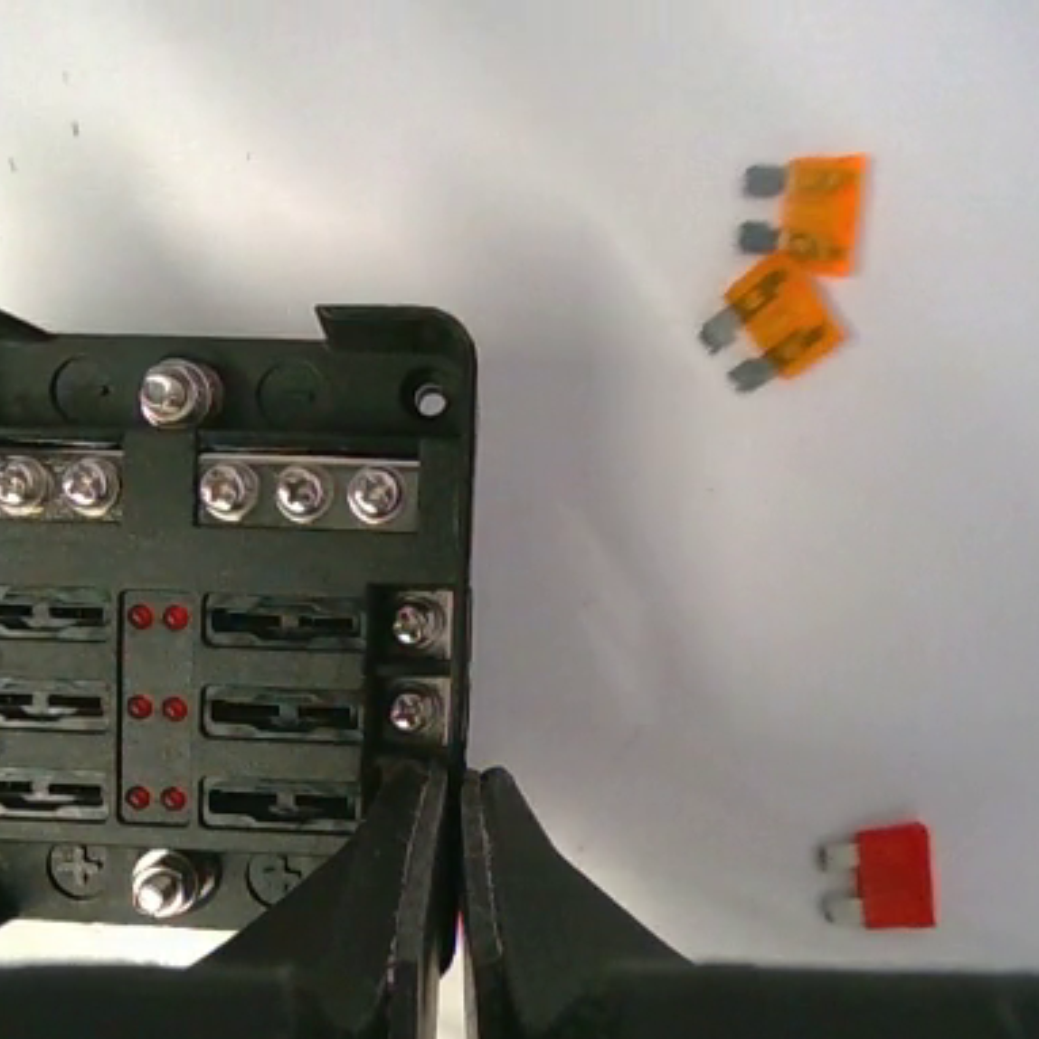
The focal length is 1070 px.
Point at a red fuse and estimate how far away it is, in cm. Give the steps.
Pixel: (883, 869)
Edges: (873, 828), (880, 928)
Span in the image = √((880 - 873)² + (928 - 828)²) = 100 px
Physical span ≈ 1.8 cm
Distance = focal length · physical span / span in the image = 1070 · 1.8 / 100 = 19.3 cm
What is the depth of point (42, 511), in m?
0.146
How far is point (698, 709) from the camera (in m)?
0.190
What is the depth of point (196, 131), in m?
0.178
